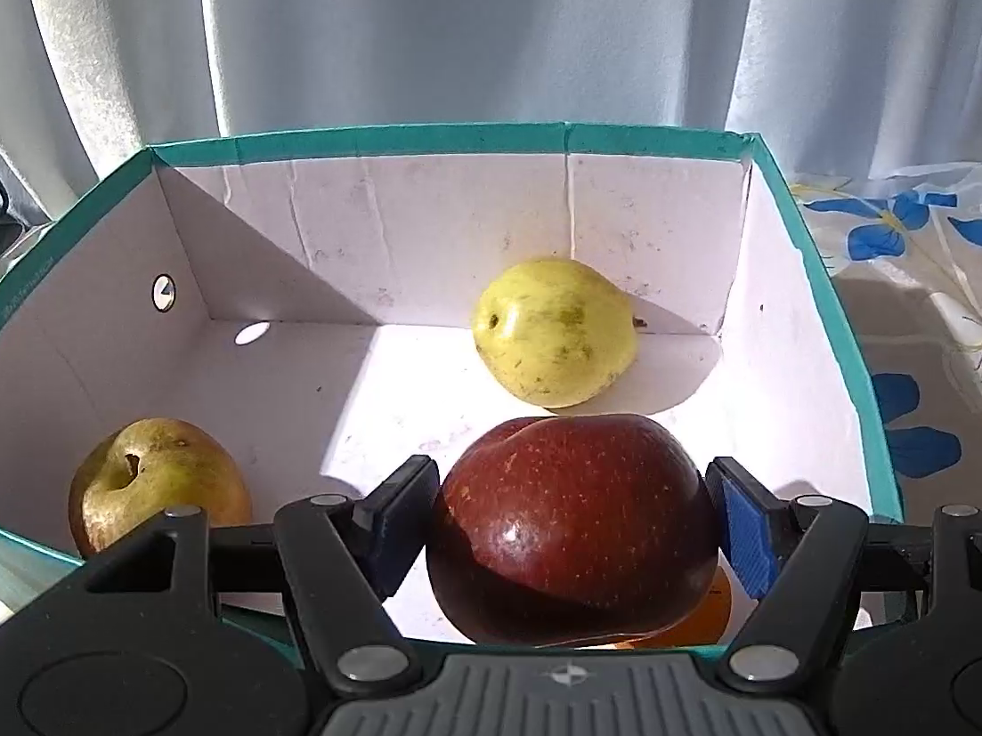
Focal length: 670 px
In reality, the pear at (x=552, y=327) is 63 mm wide.
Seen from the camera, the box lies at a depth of 308 mm.
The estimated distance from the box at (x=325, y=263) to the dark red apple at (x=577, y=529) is 243 mm.
